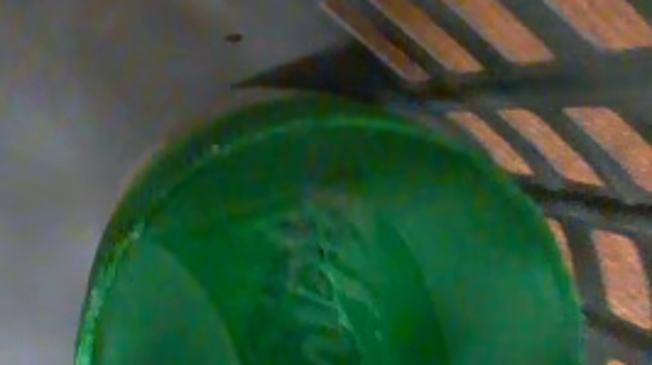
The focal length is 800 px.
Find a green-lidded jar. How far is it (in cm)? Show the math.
Pixel: (327, 351)
Edge pixels: (81, 328), (579, 324)
Apparent size = sqrt((579 - 81)^2 + (328 - 324)^2) = 498 px
Actual size: about 6.3 cm
Depth = focal length * actual size / apparent size = 800 * 6.3 / 498 = 10.1 cm
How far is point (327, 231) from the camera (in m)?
0.10
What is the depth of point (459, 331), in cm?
10.0
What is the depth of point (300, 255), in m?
0.10
